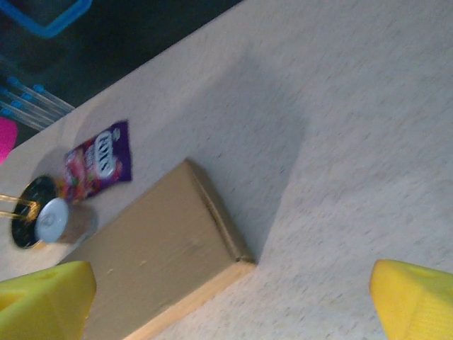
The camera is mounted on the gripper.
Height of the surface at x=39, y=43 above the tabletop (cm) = 14.5
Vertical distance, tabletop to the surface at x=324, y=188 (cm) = 0.0
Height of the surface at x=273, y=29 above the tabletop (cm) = 0.0
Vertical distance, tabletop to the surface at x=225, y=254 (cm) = 5.2
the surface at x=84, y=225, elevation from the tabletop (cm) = 2.8
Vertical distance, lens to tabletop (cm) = 34.4
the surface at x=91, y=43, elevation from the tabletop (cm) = 9.4
